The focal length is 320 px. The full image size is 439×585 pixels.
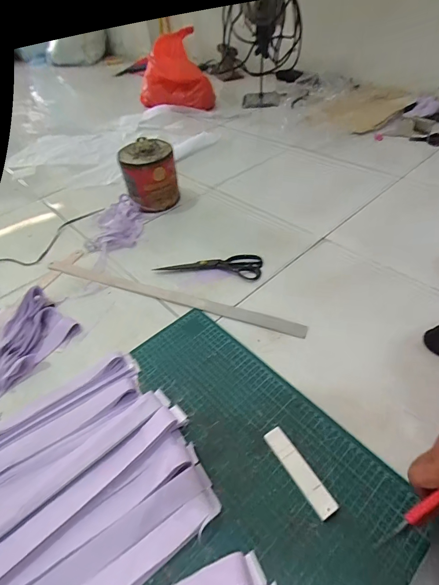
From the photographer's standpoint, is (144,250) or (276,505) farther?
(144,250)

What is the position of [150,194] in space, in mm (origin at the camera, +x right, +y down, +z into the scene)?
(-186, -265, 866)

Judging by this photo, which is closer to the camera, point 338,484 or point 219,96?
point 338,484

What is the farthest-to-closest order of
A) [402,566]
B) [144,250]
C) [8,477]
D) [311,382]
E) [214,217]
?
[214,217] > [144,250] > [311,382] > [8,477] > [402,566]

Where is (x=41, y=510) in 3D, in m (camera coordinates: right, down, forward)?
(-0.222, 0.272, 0.400)

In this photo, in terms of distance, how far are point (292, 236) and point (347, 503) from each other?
1.975ft

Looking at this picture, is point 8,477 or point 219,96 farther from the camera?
point 219,96

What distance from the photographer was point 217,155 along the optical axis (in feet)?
4.08

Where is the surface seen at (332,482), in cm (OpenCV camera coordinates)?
(14.6, 24.6, 41.5)

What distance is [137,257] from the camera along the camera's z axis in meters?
0.77

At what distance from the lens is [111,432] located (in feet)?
1.51

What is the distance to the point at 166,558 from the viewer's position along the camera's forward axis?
1.214ft

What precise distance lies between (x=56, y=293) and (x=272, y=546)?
0.61 m

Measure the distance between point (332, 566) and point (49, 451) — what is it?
38.7 centimetres

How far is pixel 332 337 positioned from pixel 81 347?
0.47 metres

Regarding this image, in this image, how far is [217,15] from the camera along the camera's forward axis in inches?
52.94

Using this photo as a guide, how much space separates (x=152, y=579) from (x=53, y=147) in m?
1.48

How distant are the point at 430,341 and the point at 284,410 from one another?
0.28m

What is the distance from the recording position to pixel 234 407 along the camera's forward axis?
50.0 centimetres

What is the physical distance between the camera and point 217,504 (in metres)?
0.40

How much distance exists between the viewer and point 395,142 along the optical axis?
1.13 meters

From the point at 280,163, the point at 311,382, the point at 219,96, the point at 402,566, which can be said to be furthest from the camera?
the point at 219,96

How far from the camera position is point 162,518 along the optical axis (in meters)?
0.39
